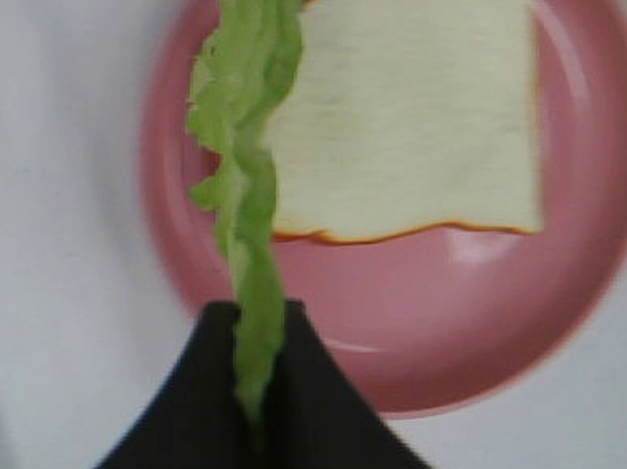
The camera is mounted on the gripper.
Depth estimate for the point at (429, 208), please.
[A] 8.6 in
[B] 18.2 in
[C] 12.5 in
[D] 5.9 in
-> C
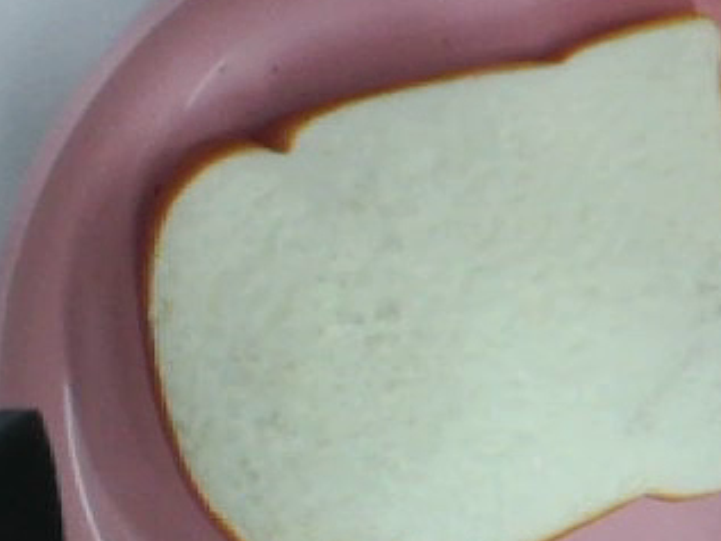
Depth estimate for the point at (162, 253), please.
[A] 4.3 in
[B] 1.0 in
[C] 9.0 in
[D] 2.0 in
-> C
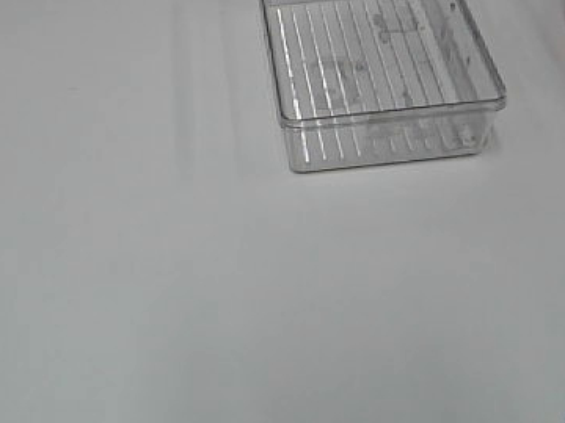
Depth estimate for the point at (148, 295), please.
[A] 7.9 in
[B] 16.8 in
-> B
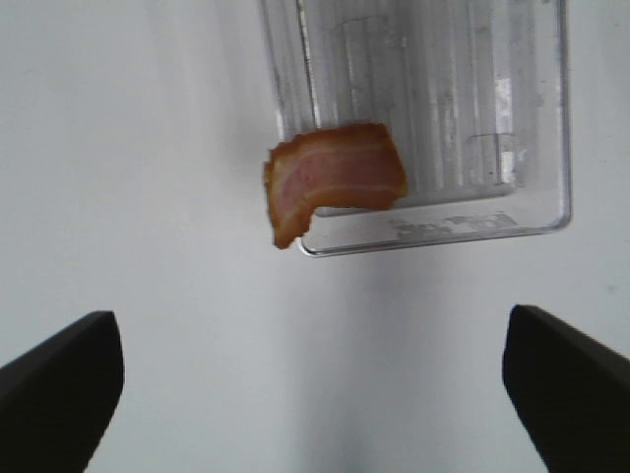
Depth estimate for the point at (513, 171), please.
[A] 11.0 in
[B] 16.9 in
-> A
